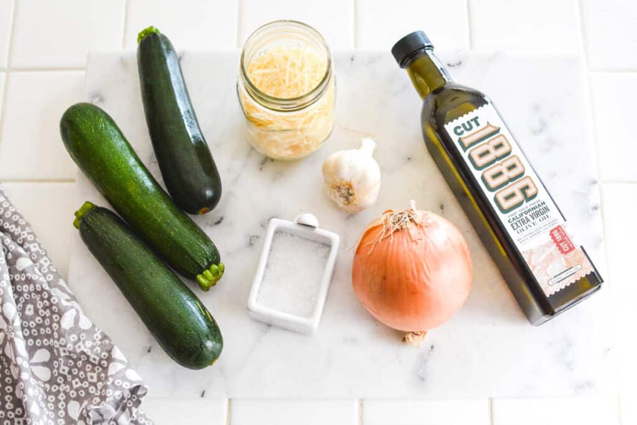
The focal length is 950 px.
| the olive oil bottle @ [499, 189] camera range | 30 inches. |
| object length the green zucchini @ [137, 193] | 8 inches. |
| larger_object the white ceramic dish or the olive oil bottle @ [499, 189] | The olive oil bottle. |
